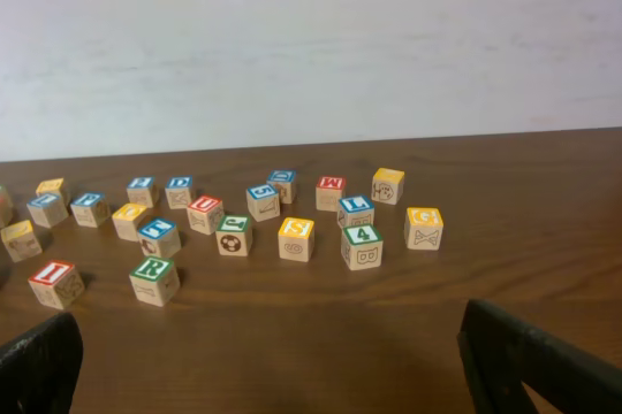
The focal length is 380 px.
Q: Would the left-right distance between the block located at (57, 285) and the cube located at (297, 228) start shrinking if the block located at (57, 285) rolled toward the left of the picture?
A: no
Q: If a crop mistakenly cut the block located at (57, 285) out of the photo, which half was kept, right or left?
A: right
